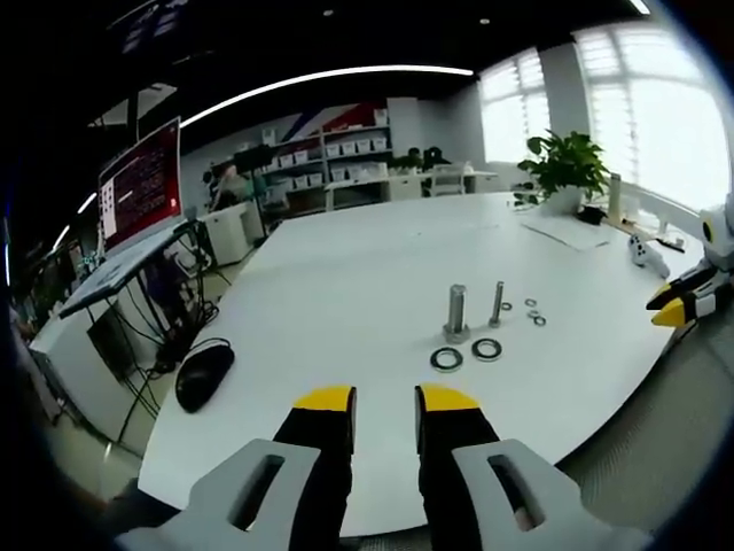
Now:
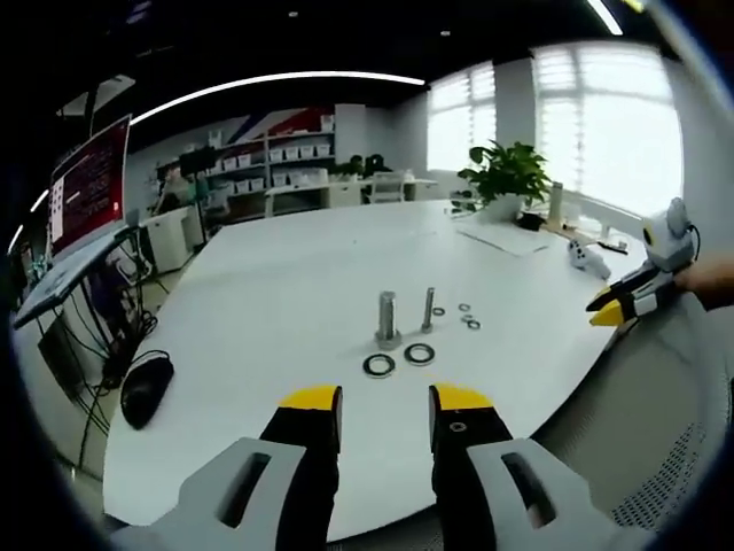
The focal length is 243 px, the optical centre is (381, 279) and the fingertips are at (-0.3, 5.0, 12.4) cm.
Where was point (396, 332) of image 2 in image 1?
[464, 326]
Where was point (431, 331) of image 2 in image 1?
[499, 326]
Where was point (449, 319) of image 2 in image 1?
[515, 314]
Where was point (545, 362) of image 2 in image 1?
[606, 361]
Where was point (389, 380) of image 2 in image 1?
[456, 375]
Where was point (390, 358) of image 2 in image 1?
[458, 353]
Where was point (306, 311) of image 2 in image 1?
[372, 303]
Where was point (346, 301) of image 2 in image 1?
[413, 294]
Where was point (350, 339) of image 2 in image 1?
[417, 332]
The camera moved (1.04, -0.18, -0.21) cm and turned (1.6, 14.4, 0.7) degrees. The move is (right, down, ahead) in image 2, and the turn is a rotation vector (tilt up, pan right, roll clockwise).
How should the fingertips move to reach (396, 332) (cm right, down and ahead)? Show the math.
In image 1: (464, 326)
Lens distortion: small
Corrected for the turn = (464, 326) rotated by (-1.6, -14.4, -0.7) degrees = (401, 330)
Parallax in x = 401 - 396 = 5 px, too small to triangulate
Estimated depth ≈ 29.3 cm
Right of the camera = (x - centre x) * depth / focal length = (396 - 381) * 29.3 / 243 = 1.8 cm
Down from the camera = (y - centre y) * depth / focal length = (332 - 279) * 29.3 / 243 = 6.4 cm
Offset = (right, down, depth) - fingertips = (1.8, 6.4, 29.3) - (-0.3, 5.0, 12.4) = (2.1, 1.4, 16.9) cm
Is that point where the fingertips would close? no
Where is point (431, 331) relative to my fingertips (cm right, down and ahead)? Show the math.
In image 1: (499, 326)
Lens distortion: small
Corrected for the turn = (499, 326) rotated by (-1.6, -14.4, -0.7) degrees = (431, 328)
Parallax in y = 328 - 331 = -3 px, too small to triangulate
Estimated depth ≈ 31.2 cm
Right of the camera ≈ 6.6 cm
Down from the camera ≈ 6.9 cm
Offset = (right, down, depth) - fingertips = (6.6, 6.9, 31.2) - (-0.3, 5.0, 12.4) = (6.9, 1.9, 18.8) cm
Is that point where the fingertips would close? no
